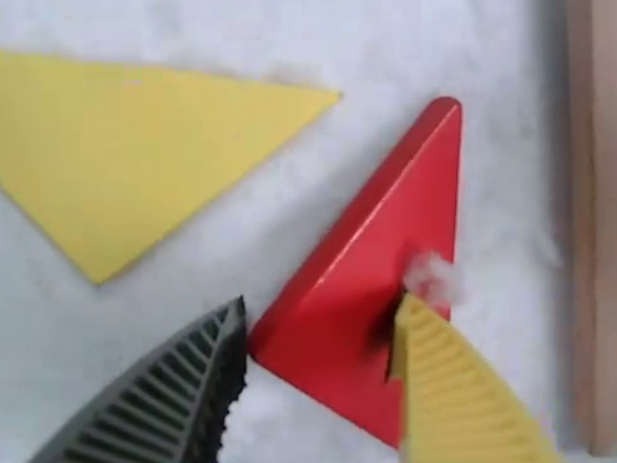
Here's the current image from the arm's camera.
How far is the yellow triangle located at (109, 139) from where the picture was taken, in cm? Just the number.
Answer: 11.7
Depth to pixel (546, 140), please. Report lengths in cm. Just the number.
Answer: 12.2
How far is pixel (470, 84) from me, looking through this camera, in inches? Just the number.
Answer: 4.6
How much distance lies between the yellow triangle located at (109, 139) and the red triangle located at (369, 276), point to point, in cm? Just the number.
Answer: 6.3
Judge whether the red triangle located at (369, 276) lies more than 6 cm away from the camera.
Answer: yes
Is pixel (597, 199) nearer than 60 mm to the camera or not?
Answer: no
